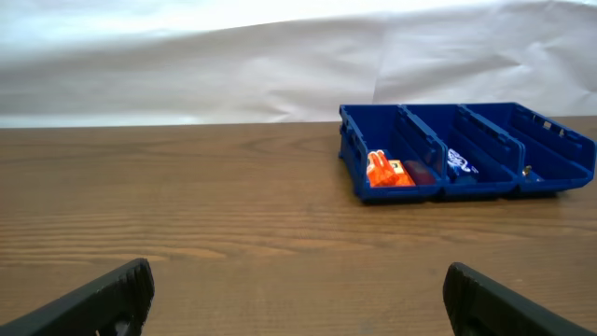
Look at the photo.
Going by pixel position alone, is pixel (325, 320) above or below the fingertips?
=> below
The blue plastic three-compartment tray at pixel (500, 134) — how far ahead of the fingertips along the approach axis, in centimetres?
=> approximately 31.3 centimetres
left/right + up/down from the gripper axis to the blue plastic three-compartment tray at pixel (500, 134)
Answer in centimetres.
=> right by 25.0 centimetres, then down by 6.0 centimetres
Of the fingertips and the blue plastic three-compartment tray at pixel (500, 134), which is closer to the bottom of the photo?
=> the fingertips
